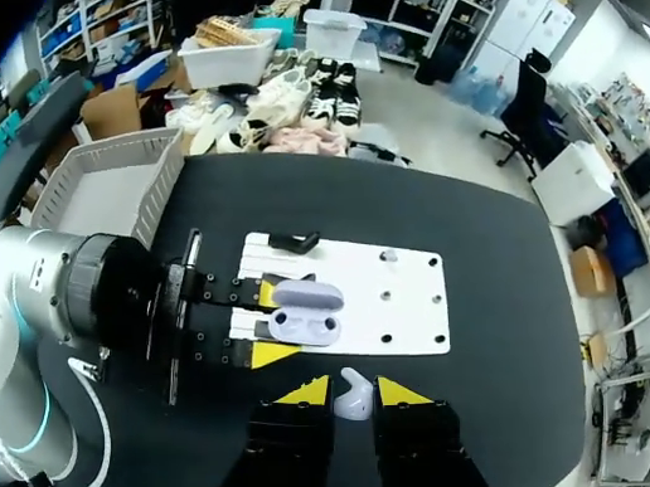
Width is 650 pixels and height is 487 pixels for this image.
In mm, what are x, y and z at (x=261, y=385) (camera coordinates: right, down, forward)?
(-83, 171, 286)

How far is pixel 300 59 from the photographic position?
103.2cm

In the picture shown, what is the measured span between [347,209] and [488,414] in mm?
401

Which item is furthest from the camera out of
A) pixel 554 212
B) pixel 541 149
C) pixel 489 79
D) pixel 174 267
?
pixel 489 79

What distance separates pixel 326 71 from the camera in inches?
39.96

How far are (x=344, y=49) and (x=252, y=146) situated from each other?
33.41 inches

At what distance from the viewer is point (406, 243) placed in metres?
0.41

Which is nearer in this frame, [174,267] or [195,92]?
[174,267]

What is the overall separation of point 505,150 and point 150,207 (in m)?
2.75

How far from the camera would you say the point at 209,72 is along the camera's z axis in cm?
92.7

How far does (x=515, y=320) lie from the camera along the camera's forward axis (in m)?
0.36

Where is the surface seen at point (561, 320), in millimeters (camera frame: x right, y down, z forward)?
(489, 144, 373)

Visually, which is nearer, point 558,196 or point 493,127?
point 558,196

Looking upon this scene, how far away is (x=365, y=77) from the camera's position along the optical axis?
227.4 centimetres

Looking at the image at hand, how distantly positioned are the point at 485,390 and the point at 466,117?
269.6 centimetres

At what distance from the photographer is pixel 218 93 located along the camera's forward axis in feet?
2.79

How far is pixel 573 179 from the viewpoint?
1.30 m

